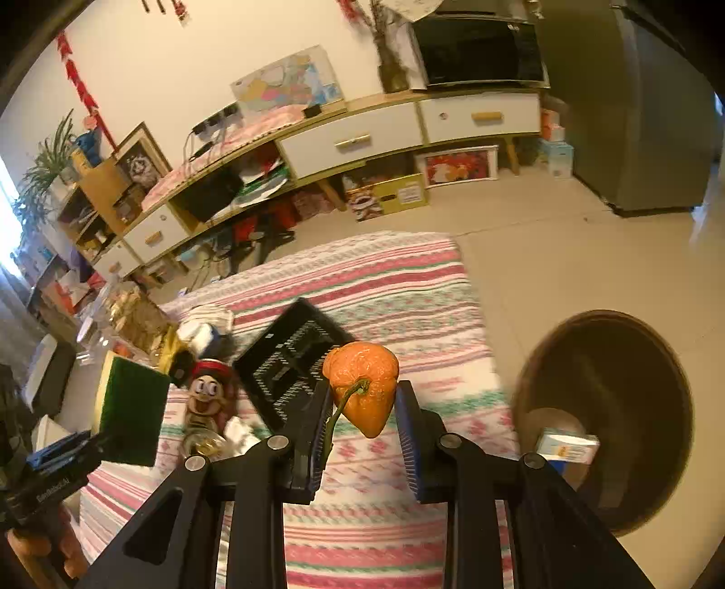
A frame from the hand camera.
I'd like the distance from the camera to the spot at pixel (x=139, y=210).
around 972 mm

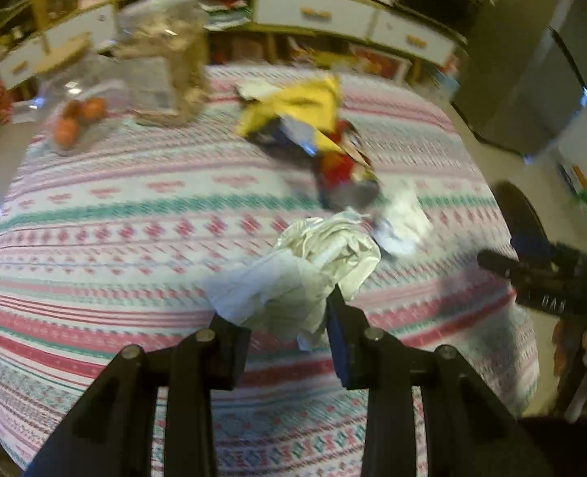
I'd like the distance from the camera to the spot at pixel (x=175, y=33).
around 157 mm

